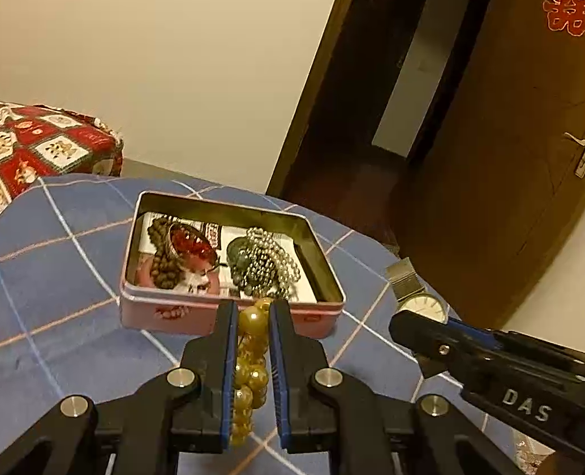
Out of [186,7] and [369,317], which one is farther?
[186,7]

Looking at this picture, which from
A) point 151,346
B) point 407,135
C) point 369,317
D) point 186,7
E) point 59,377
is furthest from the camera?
point 407,135

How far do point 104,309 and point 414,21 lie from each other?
130.39 inches

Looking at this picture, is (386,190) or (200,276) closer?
(200,276)

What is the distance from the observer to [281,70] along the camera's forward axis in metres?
1.309

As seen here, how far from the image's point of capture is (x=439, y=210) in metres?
1.640

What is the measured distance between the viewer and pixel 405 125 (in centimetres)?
316.9

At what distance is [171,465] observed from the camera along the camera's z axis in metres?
0.057

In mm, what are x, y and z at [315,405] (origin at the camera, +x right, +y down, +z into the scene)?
(6, 40, 76)

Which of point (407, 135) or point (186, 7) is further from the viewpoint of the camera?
point (407, 135)

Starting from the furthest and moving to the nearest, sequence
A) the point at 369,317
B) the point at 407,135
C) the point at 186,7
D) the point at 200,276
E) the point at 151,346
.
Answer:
the point at 407,135, the point at 186,7, the point at 369,317, the point at 200,276, the point at 151,346

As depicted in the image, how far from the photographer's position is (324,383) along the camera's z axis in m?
0.080

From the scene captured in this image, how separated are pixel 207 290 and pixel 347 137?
3.075 meters

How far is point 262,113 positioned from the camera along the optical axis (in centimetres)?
140.8

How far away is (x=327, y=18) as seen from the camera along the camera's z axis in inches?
47.12

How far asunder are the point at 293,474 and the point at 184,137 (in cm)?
144.6

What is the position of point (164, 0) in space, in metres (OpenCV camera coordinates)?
(-0.478, -0.938, 1.074)

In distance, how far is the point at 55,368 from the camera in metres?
0.199

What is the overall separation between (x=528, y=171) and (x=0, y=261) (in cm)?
147.3

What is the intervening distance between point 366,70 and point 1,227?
10.188 feet

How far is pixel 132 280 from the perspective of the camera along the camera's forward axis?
0.292 meters

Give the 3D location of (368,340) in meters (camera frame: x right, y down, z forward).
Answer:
(0.082, 0.108, 0.354)

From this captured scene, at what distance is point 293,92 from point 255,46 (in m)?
0.252
